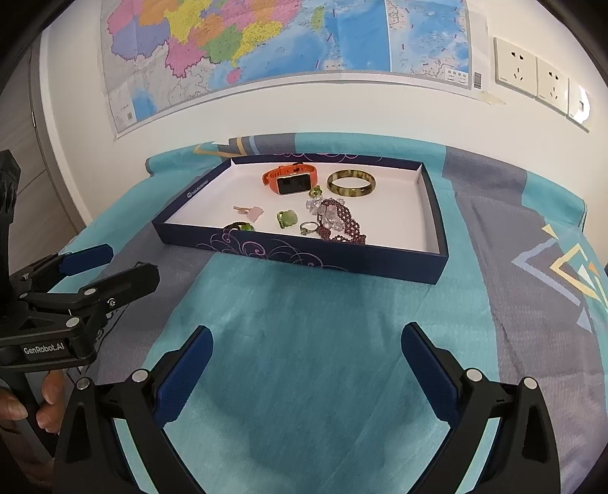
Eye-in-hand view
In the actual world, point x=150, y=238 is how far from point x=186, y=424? 24.1 cm
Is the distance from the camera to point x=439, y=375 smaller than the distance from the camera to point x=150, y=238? Yes
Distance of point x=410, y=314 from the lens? 15.0 cm
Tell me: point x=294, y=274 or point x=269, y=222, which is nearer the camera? Point x=294, y=274
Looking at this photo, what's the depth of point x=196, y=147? 42.6 cm
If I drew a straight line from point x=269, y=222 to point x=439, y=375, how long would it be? 21.4 cm
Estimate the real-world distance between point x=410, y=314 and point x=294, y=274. 9.6 cm
